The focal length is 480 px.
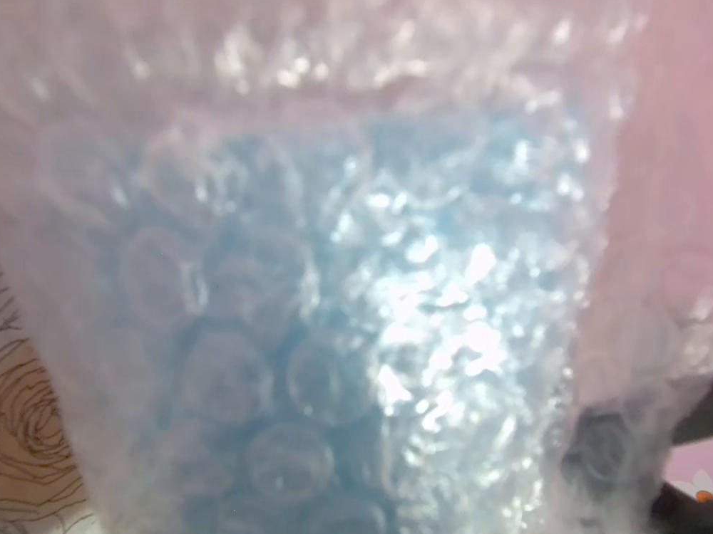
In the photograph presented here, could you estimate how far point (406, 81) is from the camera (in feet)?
0.159

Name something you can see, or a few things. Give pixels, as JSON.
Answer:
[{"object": "bubble wrap", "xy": [317, 8]}, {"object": "wrapped goblet", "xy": [317, 342]}]

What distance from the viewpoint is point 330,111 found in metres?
0.049

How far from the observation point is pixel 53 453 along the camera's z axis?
9.6cm

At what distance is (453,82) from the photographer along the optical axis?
1.92 inches

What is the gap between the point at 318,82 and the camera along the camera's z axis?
49 millimetres

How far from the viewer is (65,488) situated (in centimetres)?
9.9

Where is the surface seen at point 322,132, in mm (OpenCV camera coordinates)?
(-4, -13, 49)

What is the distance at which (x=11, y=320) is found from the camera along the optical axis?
0.288 feet

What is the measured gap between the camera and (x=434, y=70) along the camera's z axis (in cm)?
4.9

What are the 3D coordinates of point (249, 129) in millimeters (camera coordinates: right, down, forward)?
(-11, -13, 50)
